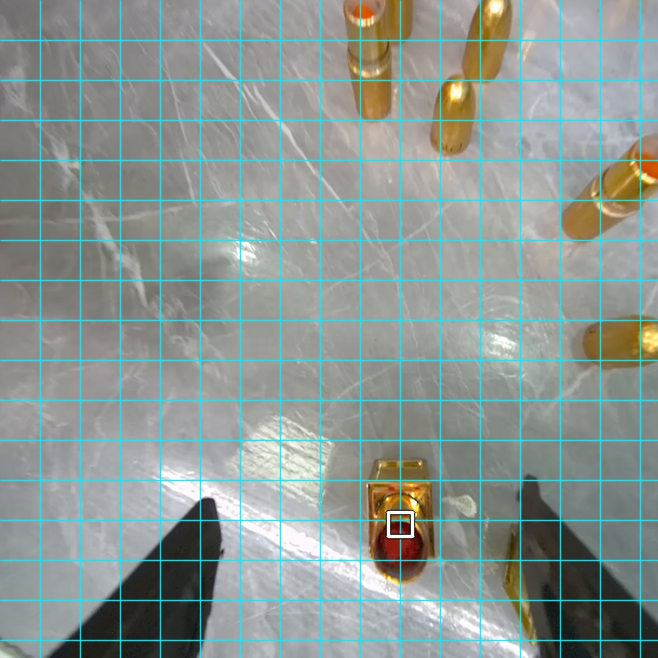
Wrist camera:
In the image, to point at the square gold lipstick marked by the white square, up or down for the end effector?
down
